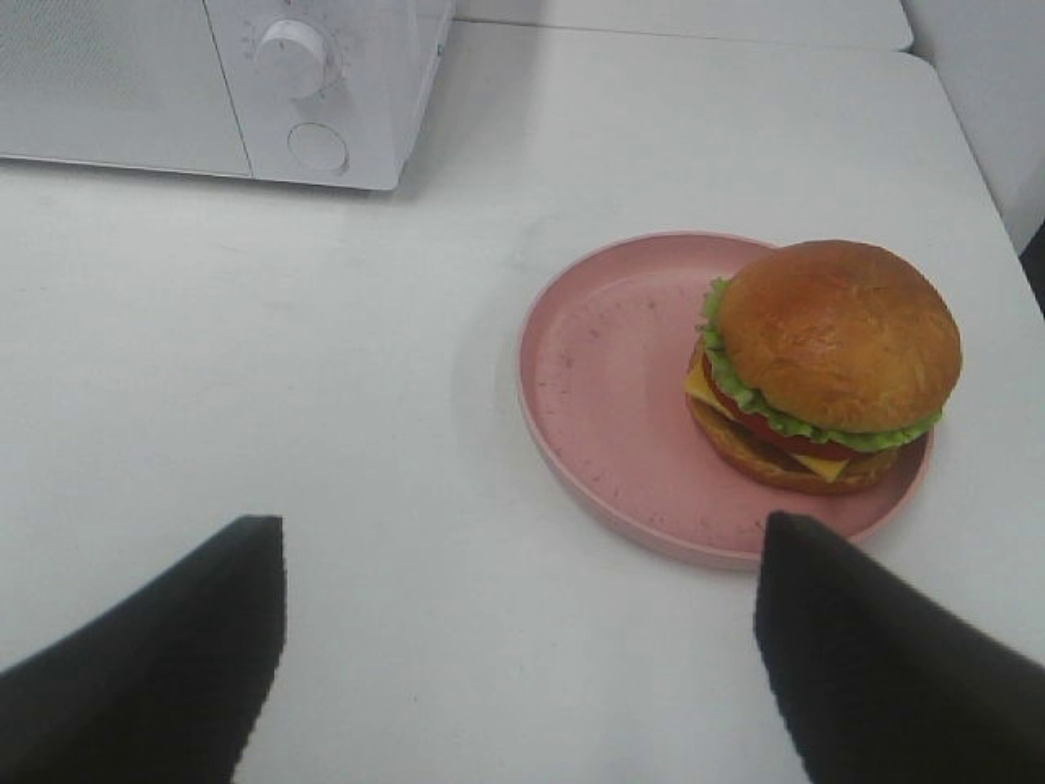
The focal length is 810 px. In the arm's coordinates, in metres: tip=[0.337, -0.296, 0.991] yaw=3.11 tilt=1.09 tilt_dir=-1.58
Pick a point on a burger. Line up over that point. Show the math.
Burger: at (835, 351)
Going straight down, the gripper lands: below the image
Gap right in the image ≈ 0.126 m
Gap up in the image ≈ 0.163 m
Image right, in the arm's axes = (cos(yaw), sin(yaw)) = (cos(3.11), sin(3.11)) = (-1.000, 0.032)
Image up, in the arm's axes = (-sin(yaw), cos(yaw)) = (-0.032, -1.000)
Move = gap right × image right + gap up × image up = 0.126 × (-1.000, 0.032) + 0.163 × (-0.032, -1.000) = (-0.131, -0.159) m
Goal = tip + move = (0.337, -0.296) + (-0.131, -0.159) = (0.206, -0.455) m
Length of the move = √((-0.131)² + (-0.159)²) = 0.206 m
Already lined up (within 0.02 m)? 0.206 ≥ 0.02, so no
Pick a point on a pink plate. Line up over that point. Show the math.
Pink plate: at (603, 374)
Going straight down, the gripper lands: below the image
Gap right in the image ≈ 0.041 m
Gap up in the image ≈ 0.220 m
Image right, in the arm's axes = (cos(yaw), sin(yaw)) = (cos(3.11), sin(3.11)) = (-1.000, 0.032)
Image up, in the arm's axes = (-sin(yaw), cos(yaw)) = (-0.032, -1.000)
Move = gap right × image right + gap up × image up = 0.041 × (-1.000, 0.032) + 0.220 × (-0.032, -1.000) = (-0.048, -0.219) m
Goal = tip + move = (0.337, -0.296) + (-0.048, -0.219) = (0.289, -0.515) m
Length of the move = √((-0.048)² + (-0.219)²) = 0.224 m
Already lined up (within 0.02 m)? 0.224 ≥ 0.02, so no
